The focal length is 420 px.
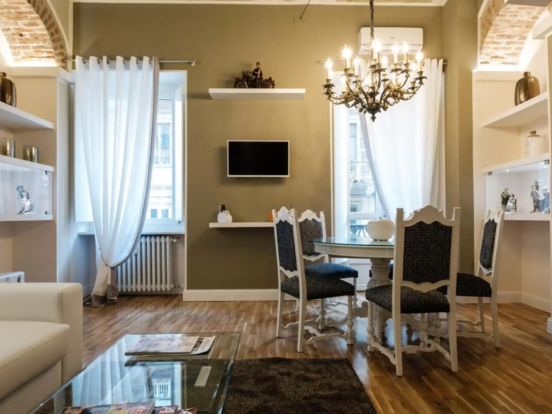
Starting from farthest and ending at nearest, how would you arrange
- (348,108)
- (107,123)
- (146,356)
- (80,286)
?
1. (107,123)
2. (348,108)
3. (80,286)
4. (146,356)

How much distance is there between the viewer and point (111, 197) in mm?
4772

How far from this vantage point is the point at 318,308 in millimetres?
4483

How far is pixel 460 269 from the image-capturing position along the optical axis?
177 inches

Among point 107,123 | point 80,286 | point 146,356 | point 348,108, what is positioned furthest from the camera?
point 107,123

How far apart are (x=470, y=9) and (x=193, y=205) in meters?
3.79

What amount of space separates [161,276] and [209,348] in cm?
332

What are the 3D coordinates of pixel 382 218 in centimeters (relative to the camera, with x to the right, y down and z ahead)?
(129, 14, 500)

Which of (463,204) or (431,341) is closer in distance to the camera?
(431,341)

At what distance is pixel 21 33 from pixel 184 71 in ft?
5.56

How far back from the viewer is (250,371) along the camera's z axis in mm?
2553

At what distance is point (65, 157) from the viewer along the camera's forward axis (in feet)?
15.9

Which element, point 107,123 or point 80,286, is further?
point 107,123

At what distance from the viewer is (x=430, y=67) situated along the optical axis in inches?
186

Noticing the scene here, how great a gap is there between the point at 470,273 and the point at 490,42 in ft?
8.63

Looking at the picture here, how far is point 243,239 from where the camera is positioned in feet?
16.0

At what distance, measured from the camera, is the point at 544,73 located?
4.09m

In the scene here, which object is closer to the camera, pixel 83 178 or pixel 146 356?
pixel 146 356

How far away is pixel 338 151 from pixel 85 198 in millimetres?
3055

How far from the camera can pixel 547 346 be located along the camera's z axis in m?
2.97

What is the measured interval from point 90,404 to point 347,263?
13.4 feet

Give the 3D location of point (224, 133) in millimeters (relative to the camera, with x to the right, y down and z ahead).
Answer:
(-598, -848, 4889)

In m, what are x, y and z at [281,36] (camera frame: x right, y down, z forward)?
(0.06, -2.00, 4.92)
